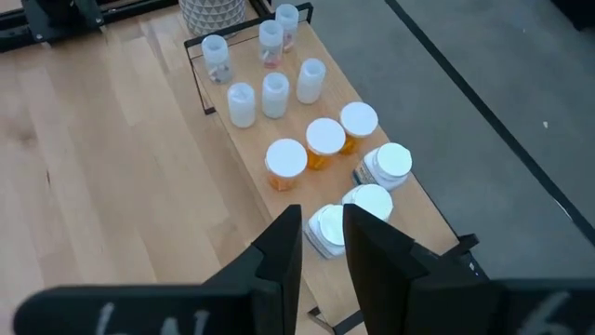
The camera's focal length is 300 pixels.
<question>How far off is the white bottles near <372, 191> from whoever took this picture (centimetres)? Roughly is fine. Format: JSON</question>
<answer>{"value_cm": 31}</answer>
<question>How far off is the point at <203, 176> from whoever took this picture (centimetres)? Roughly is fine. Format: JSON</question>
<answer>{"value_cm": 53}</answer>
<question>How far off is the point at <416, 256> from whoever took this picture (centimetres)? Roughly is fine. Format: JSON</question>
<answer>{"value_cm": 7}</answer>
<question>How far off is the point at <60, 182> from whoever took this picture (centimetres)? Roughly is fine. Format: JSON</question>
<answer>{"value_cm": 50}</answer>
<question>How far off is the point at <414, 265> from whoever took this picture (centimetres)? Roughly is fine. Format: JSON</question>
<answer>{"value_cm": 6}</answer>
